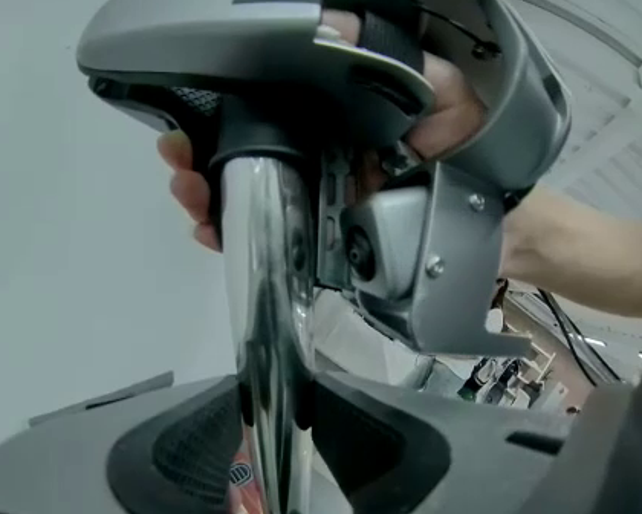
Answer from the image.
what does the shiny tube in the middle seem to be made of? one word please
metal
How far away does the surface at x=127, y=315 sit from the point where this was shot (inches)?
9 in
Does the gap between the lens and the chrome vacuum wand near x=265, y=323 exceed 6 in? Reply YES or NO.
NO
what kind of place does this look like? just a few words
indoors, cluttered room with pale walls
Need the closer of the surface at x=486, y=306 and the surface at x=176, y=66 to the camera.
the surface at x=176, y=66
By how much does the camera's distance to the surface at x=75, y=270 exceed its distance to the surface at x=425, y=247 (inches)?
3 in
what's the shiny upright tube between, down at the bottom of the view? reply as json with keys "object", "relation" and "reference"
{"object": "shiny tube", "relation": "between", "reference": "grey gripper jaws with black pads"}
